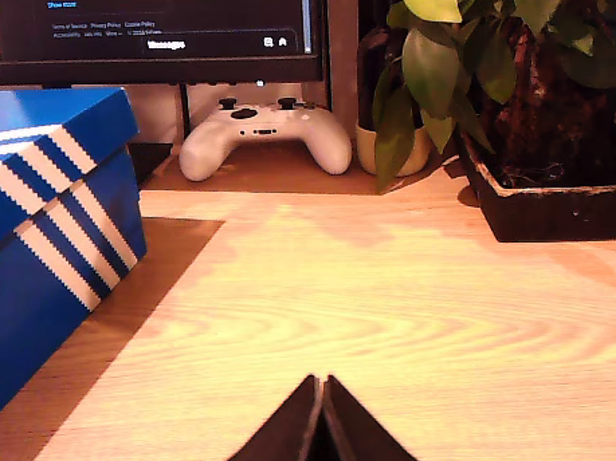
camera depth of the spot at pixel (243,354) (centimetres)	34.4
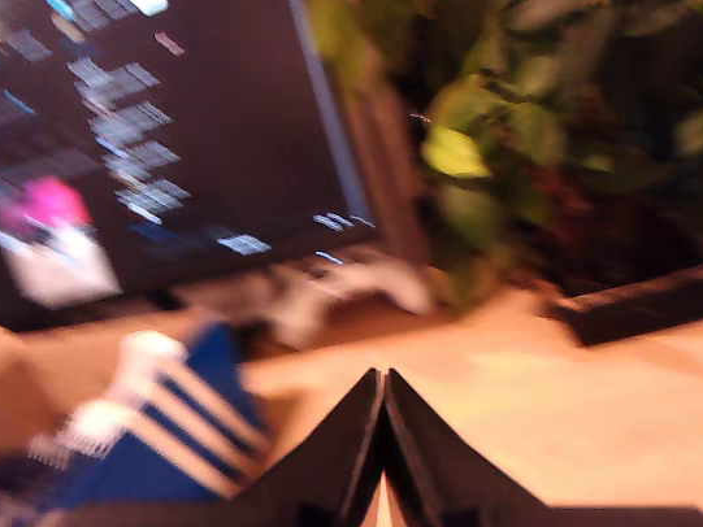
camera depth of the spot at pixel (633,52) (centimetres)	35.5
